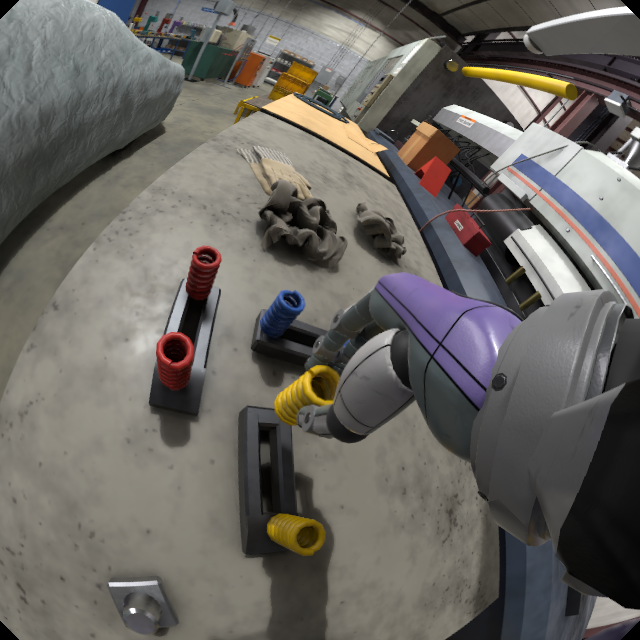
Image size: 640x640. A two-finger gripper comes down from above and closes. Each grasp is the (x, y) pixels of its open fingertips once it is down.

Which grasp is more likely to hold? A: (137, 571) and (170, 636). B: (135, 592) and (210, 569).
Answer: A

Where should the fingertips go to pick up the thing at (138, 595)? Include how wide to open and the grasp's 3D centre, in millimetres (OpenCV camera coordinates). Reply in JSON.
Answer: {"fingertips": [[106, 612], [176, 590]], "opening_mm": 75, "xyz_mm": [-146, 231, 86]}

